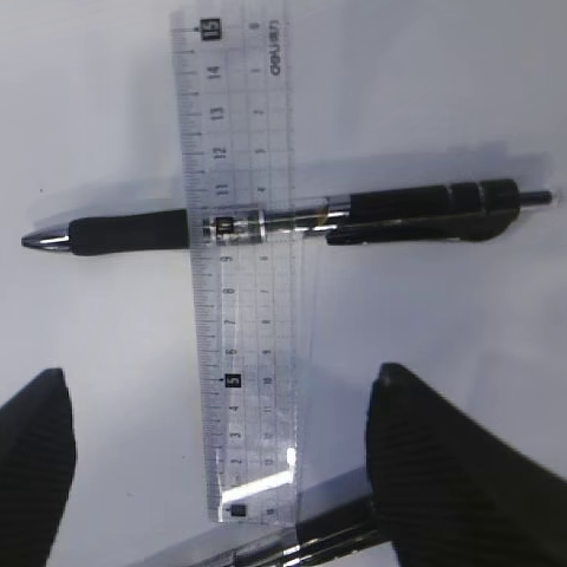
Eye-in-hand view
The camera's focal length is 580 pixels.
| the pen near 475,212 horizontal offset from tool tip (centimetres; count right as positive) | +6.9 |
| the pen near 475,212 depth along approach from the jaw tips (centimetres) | 4.4 |
